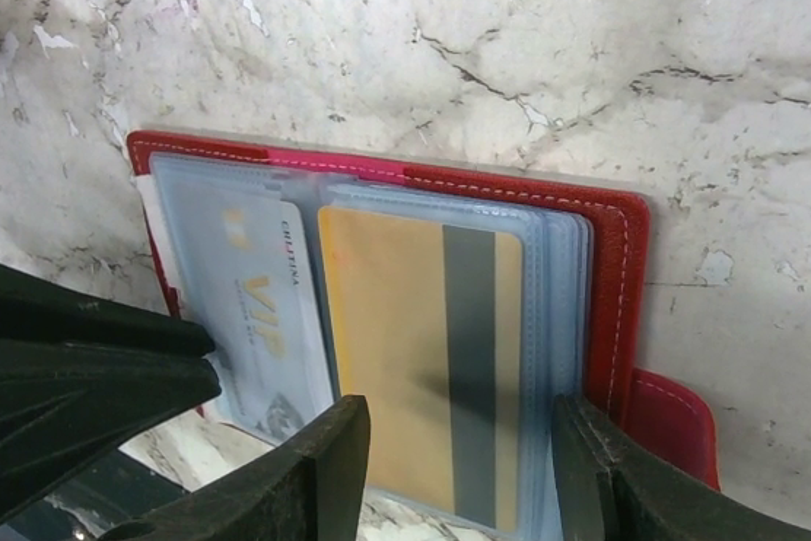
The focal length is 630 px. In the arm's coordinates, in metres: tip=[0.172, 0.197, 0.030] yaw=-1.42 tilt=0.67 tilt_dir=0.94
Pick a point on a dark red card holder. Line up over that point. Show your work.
Dark red card holder: at (651, 406)
Spot straight below the gripper: (484, 386)
Offset right in the image ~ 0.040 m
Offset up in the image ~ 0.003 m
Image right, in the arm's axes = (cos(yaw), sin(yaw)) = (cos(-1.42), sin(-1.42)) = (0.150, -0.989)
Image up, in the arm's axes = (-sin(yaw), cos(yaw)) = (0.989, 0.150)
Move = offset right * image right + offset up * image up = 0.040 * (0.150, -0.989) + 0.003 * (0.989, 0.150) = (0.009, -0.039) m
Goal = tip + move = (0.172, 0.197) + (0.009, -0.039) = (0.181, 0.158) m
Length of the move = sqrt(0.009**2 + (-0.039)**2) = 0.040 m
Already lined up (within 0.02 m)? 0.040 >= 0.02, so no
